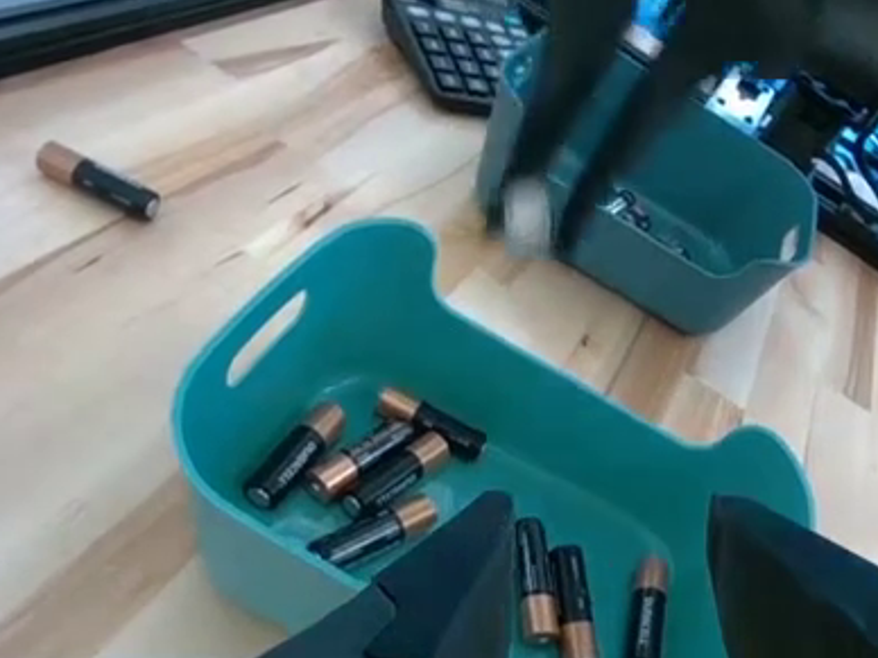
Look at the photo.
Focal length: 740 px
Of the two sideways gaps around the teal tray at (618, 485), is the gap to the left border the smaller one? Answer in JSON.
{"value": "no"}
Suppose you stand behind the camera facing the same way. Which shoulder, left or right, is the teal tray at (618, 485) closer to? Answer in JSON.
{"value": "right"}
